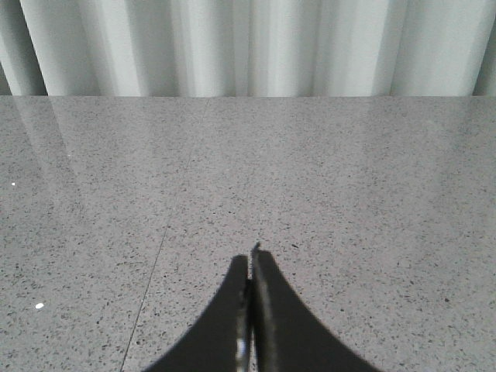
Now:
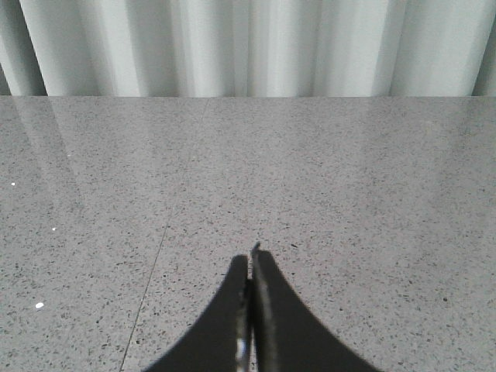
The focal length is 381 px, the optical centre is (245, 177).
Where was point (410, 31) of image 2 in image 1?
[411, 30]
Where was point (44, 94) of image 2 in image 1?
[44, 93]
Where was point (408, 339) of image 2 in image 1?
[410, 339]
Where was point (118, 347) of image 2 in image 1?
[118, 348]
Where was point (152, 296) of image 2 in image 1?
[152, 296]
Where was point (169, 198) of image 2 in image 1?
[169, 198]
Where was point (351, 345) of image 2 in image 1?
[352, 345]
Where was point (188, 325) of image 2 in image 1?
[189, 325]
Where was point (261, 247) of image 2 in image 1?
[262, 247]
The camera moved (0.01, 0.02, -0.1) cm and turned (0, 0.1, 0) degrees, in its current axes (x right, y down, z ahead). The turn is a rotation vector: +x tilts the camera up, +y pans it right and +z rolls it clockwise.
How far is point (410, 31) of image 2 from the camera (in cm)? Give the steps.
Match in image 1: (411, 30)
Lens distortion: small
Corrected for the turn = (411, 30) rotated by (0, -0.1, 0) degrees = (410, 30)
Shift in y = 30 - 31 = -1 px, too small to triangulate
Depth by eye ≈ 61.8 cm
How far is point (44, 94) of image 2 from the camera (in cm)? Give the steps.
Match in image 1: (44, 93)
Lens distortion: small
Corrected for the turn = (44, 93) rotated by (0, -0.1, 0) degrees = (43, 93)
Shift in x = 43 - 44 = -1 px, too small to triangulate
Depth by eye ≈ 70.0 cm
